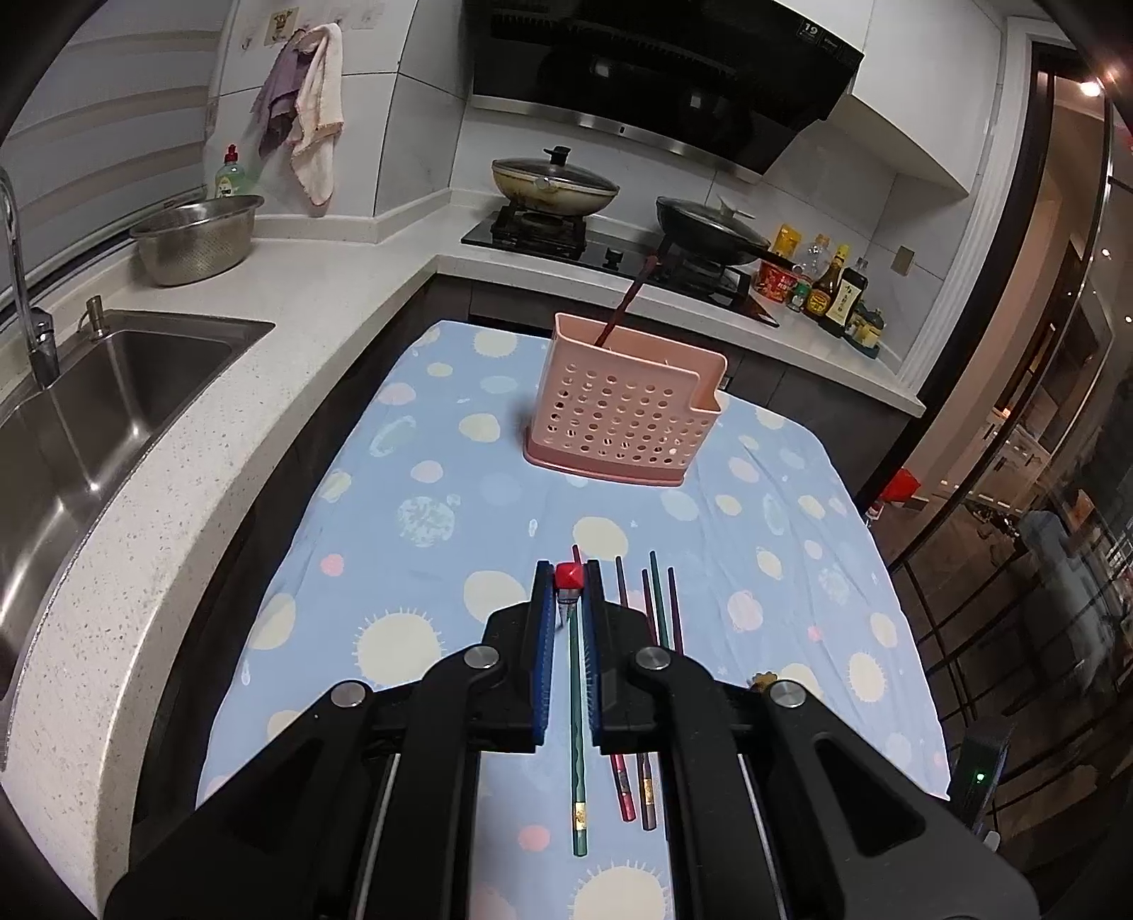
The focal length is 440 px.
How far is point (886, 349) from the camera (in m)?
1.097
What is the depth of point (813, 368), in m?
0.881
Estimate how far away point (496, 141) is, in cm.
104.4
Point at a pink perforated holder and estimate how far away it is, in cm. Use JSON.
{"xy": [627, 410], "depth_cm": 41.0}
